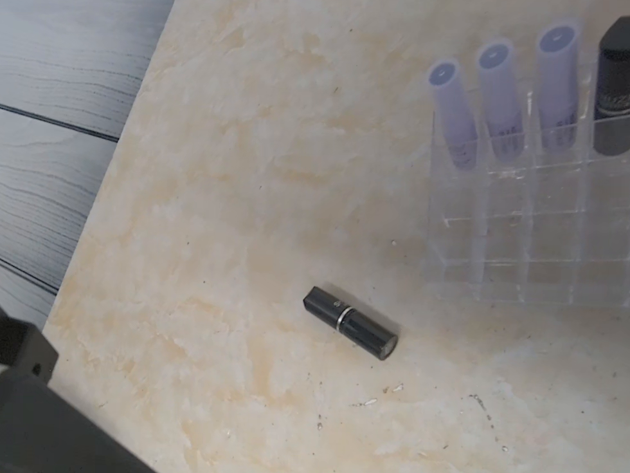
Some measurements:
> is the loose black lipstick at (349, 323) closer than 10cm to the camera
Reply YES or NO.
NO
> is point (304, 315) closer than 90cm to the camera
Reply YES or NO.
YES
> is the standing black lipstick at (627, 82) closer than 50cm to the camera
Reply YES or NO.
YES
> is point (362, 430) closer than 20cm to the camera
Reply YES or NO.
NO
